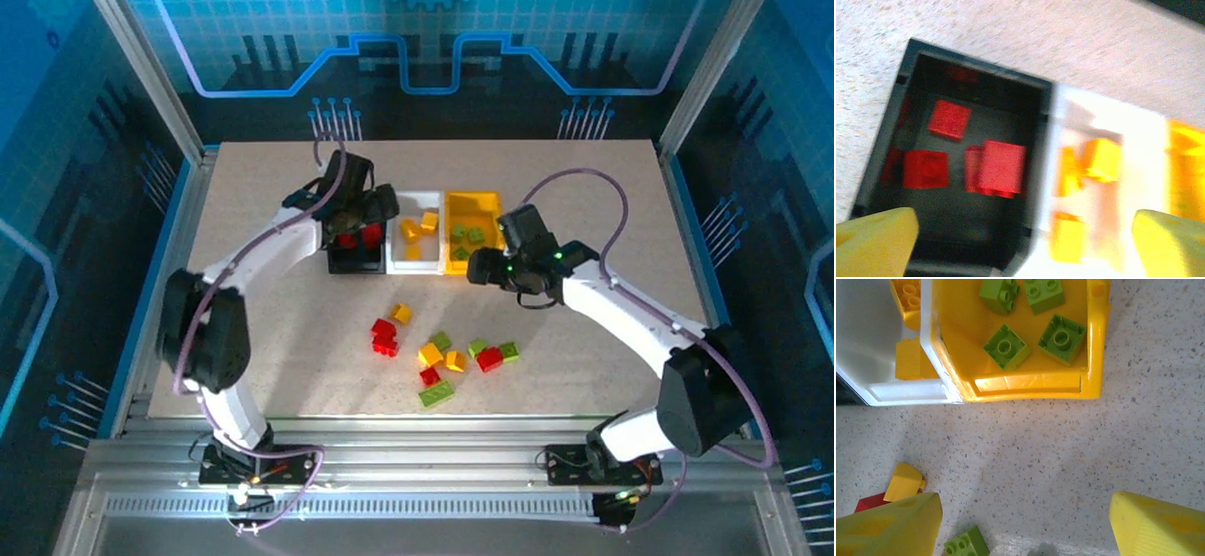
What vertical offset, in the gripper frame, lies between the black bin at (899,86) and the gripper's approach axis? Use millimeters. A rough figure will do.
up by 34
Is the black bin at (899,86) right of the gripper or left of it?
left
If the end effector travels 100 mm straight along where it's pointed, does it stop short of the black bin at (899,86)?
No
